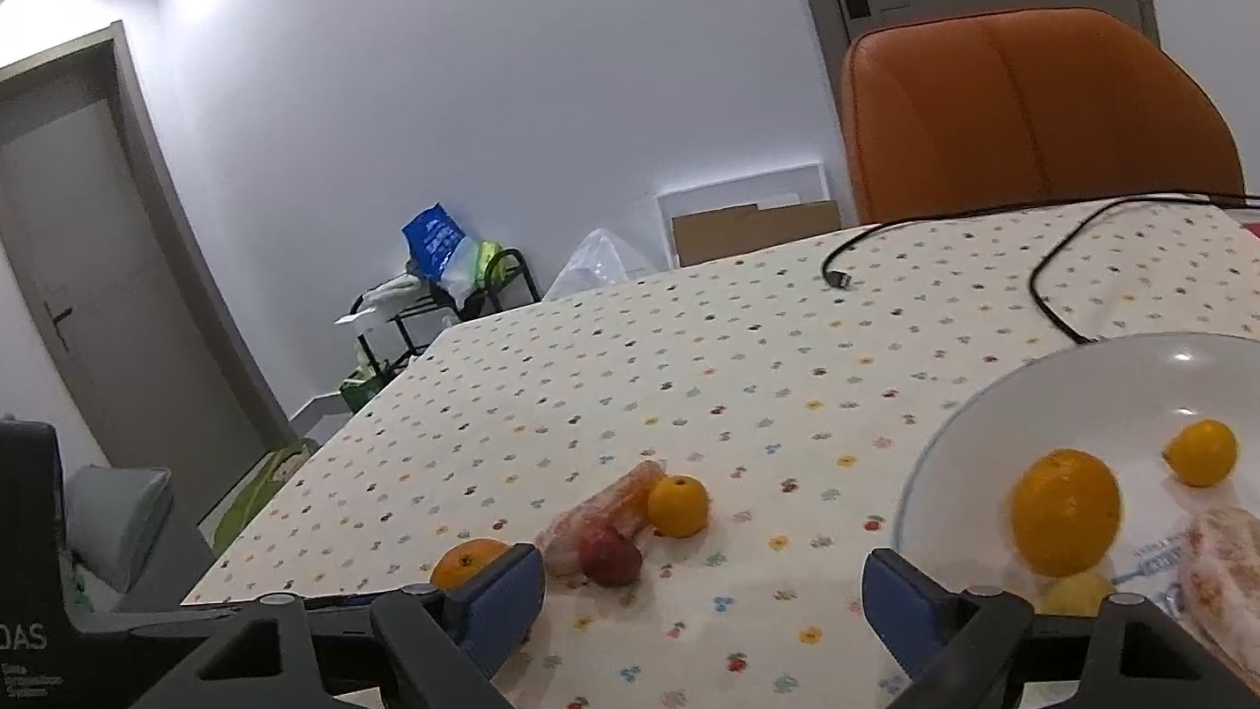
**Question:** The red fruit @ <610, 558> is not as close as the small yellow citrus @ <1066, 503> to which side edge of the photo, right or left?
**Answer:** right

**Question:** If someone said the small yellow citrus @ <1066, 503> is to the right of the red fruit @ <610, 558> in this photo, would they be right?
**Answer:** yes

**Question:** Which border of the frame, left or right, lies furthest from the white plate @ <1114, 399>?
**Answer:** left

